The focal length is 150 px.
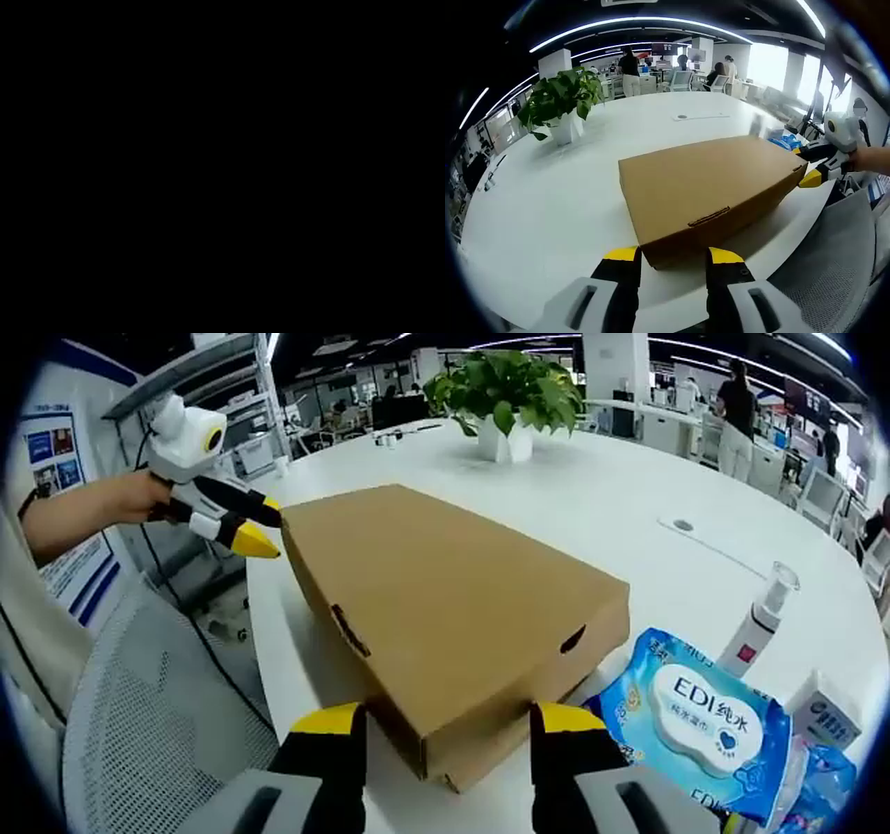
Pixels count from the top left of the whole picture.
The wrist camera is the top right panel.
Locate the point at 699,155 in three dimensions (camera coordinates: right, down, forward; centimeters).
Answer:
(3.5, -3.6, 20.4)

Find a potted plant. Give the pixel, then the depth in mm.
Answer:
(560, 105), 312 mm

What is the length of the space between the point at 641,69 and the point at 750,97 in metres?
3.758

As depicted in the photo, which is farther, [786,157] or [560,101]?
[560,101]

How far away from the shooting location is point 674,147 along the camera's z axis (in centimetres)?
22.8

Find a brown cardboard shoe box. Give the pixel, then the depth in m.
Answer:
[712,187], 0.146 m

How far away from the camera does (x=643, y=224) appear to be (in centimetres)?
11.3

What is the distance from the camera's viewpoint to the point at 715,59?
12.417ft

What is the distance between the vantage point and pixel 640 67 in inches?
154.72

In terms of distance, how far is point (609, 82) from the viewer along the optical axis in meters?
2.267

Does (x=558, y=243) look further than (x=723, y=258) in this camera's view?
Yes

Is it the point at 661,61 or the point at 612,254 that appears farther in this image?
the point at 661,61

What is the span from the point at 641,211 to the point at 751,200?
0.348 feet

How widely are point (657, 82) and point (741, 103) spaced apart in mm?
2315

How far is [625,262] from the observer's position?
0.078 m

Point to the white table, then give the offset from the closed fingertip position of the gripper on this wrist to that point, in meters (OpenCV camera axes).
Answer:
[549,201], offset (-0.304, 0.000, 0.135)

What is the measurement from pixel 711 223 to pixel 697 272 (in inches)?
4.75

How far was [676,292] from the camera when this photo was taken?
0.162m

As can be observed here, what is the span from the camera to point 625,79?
208.9cm

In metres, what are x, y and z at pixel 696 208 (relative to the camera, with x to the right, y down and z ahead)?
(0.019, 0.023, 0.125)
